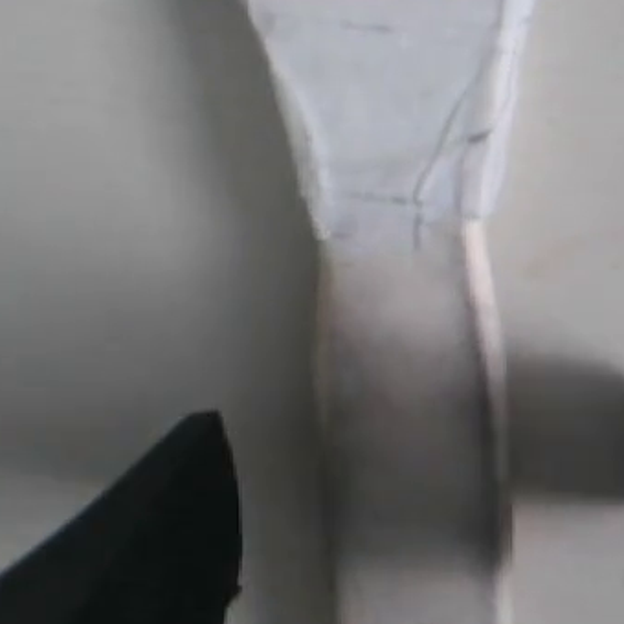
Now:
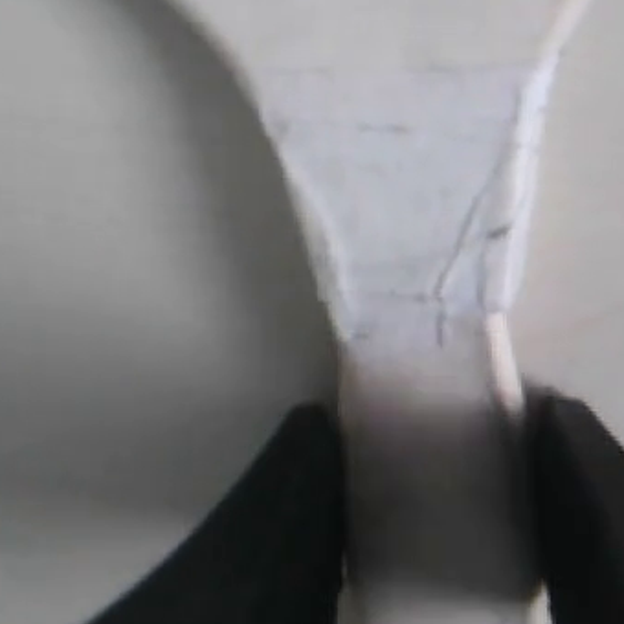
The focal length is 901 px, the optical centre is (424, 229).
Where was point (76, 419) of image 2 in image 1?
[126, 319]
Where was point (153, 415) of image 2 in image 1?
[201, 317]
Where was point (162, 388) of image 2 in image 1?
[211, 290]
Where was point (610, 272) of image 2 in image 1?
out of view
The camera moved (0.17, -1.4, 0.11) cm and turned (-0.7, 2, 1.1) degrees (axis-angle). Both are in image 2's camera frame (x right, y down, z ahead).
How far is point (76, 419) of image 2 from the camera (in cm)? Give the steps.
Match in image 1: (126, 319)
Lens distortion: small
Without the rotation = (126, 319) rotated by (0.7, -2, -1.1) degrees = (93, 315)
Disparity in y = 315 − 419 = -104 px
Pixels from centre = 315 − 229 = 86 px
Depth = (focal length × move down − pixels from centre × move ahead) / disparity = (901 × (-1.4) − 86 × 0.11) / (-104) = (-1261.4 − 9.46) / (-104) = -1270.86 / (-104) = 12.2 cm
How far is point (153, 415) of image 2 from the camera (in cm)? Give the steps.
Match in image 1: (201, 317)
Lens distortion: small
Without the rotation = (201, 317) rotated by (0.7, -2, -1.1) degrees = (169, 311)
Disparity in y = 311 − 415 = -104 px
Pixels from centre = 311 − 229 = 82 px
Depth = (focal length × move down − pixels from centre × move ahead) / disparity = (901 × (-1.4) − 82 × 0.11) / (-104) = (-1261.4 − 9.02) / (-104) = -1270.42 / (-104) = 12.2 cm
